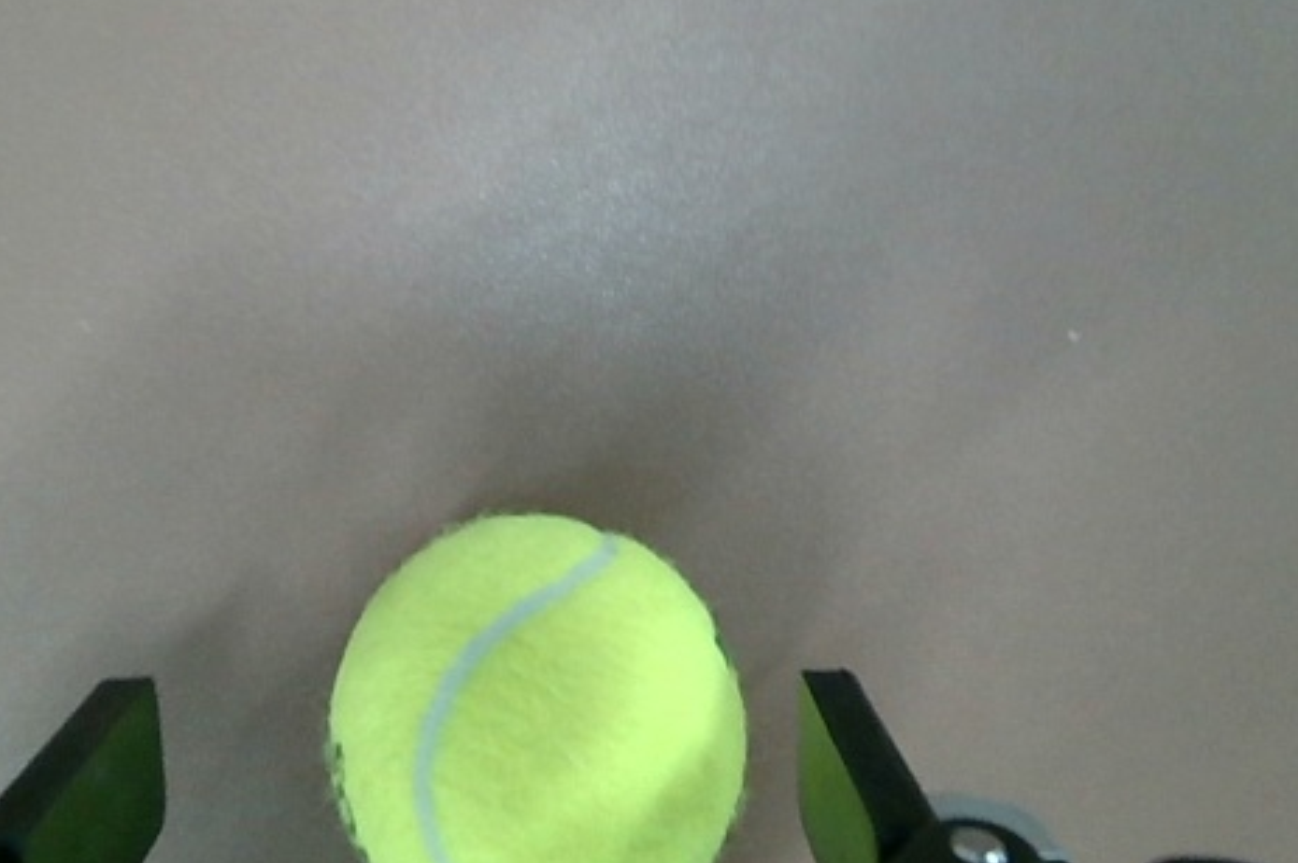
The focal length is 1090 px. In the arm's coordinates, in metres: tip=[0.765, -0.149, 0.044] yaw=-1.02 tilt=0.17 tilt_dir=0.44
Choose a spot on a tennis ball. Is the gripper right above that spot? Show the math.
Tennis ball: pixel (534, 727)
Spot straight below the gripper: (482, 696)
Offset right in the image ~ 0.008 m
Offset up in the image ~ -0.005 m
Image right, in the arm's axes = (cos(yaw), sin(yaw)) = (cos(-1.02), sin(-1.02)) = (0.523, -0.852)
Image up, in the arm's axes = (-sin(yaw), cos(yaw)) = (0.852, 0.523)
Move = offset right * image right + offset up * image up = 0.008 * (0.523, -0.852) + (-0.005) * (0.852, 0.523) = (0.000, -0.009) m
Goal = tip + move = (0.765, -0.149) + (0.000, -0.009) = (0.765, -0.158) m
Distance to move = sqrt(0.000**2 + (-0.009)**2) = 0.009 m
Lined up (within 0.02 m)? 0.009 < 0.02, so yes
